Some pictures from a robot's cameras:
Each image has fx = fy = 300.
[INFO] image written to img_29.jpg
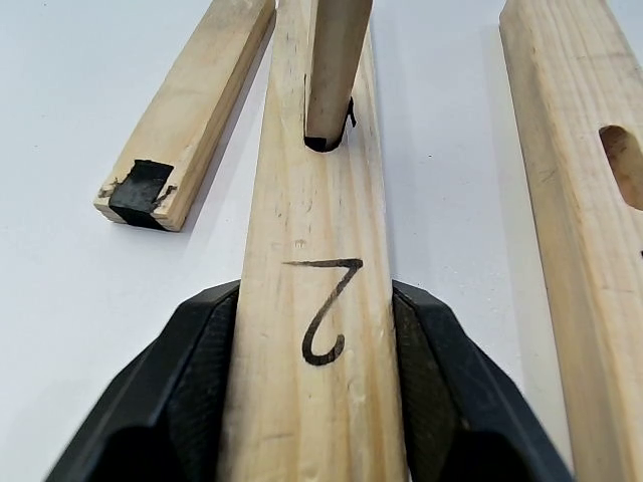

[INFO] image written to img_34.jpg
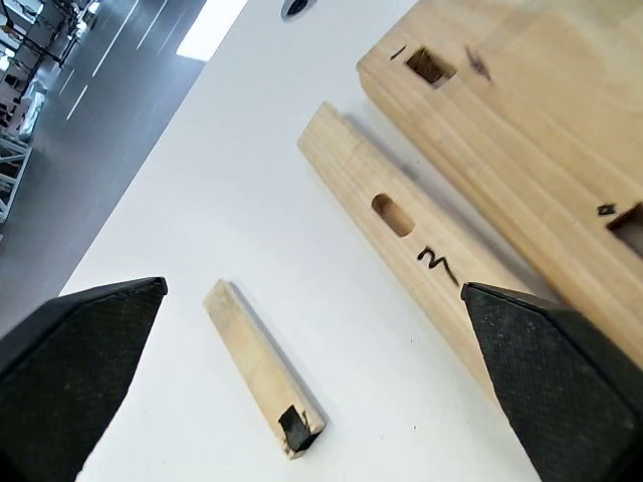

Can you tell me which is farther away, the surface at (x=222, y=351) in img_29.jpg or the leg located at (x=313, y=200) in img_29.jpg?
The leg located at (x=313, y=200) in img_29.jpg
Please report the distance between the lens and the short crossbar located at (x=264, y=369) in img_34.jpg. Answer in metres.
0.186 m
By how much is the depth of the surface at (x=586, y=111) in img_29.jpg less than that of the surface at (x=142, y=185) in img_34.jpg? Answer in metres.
0.293 m
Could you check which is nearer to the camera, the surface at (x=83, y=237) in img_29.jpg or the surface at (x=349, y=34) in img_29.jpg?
The surface at (x=349, y=34) in img_29.jpg
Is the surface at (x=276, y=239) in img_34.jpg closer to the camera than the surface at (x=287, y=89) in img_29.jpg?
No
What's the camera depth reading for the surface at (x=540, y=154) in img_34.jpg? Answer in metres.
0.127 m
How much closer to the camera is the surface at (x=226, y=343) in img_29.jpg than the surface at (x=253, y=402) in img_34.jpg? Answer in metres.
0.118 m
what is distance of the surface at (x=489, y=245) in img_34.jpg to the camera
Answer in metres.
0.150 m
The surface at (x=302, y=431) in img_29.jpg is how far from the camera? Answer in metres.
0.071 m
